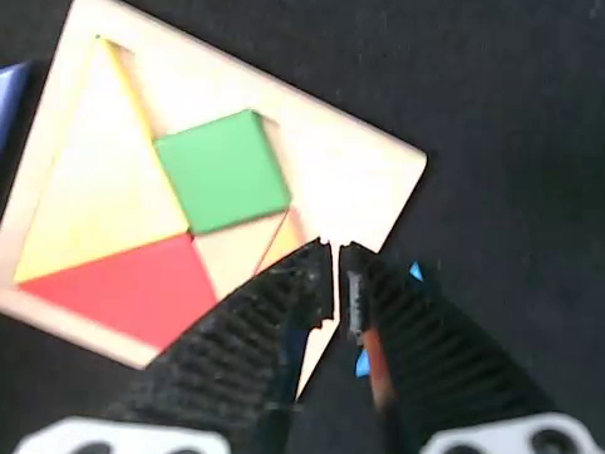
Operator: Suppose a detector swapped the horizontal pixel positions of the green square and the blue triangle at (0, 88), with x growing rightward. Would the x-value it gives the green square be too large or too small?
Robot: Too small.
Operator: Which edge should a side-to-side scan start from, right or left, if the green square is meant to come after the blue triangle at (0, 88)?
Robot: Left.
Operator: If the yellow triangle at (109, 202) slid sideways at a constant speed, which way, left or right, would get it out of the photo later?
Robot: Right.
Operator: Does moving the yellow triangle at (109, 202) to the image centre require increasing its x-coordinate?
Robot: Yes.
